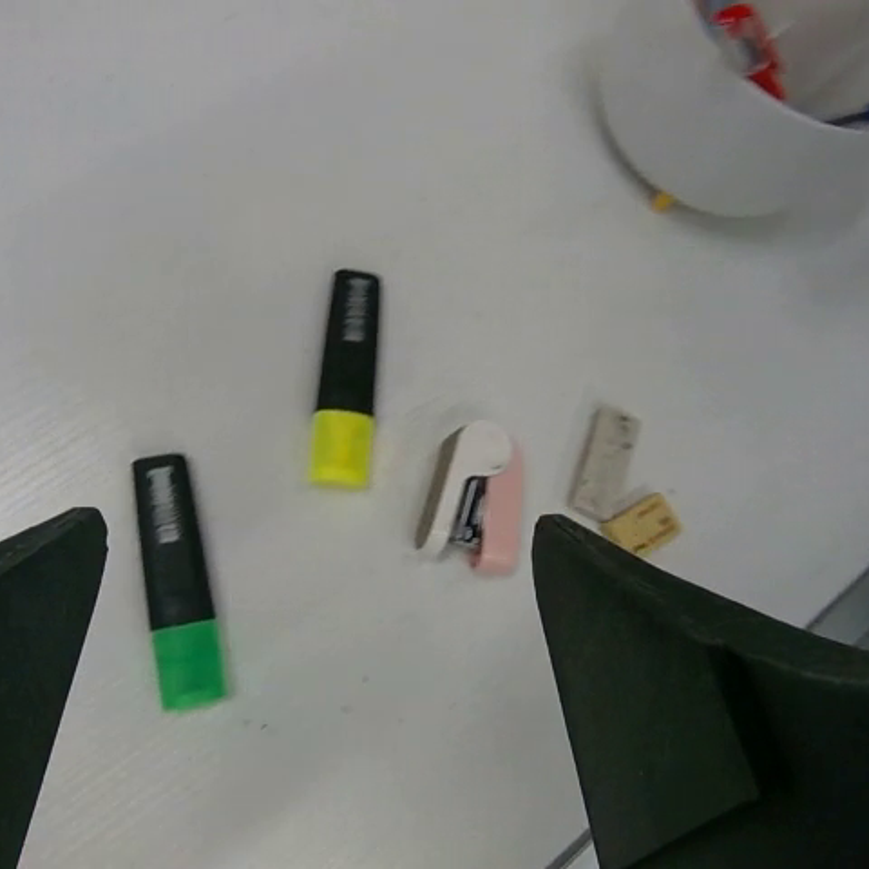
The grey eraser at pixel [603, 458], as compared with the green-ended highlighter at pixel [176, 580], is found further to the right in the image.
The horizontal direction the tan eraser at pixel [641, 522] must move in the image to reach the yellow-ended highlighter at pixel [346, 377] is left.
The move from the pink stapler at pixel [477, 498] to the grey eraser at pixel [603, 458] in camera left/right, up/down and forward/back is 6.6 cm right, 1.7 cm up and 2.7 cm forward.
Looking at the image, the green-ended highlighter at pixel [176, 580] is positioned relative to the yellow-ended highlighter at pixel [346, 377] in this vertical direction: down.
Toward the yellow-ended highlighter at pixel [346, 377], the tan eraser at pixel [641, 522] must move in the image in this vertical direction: up.
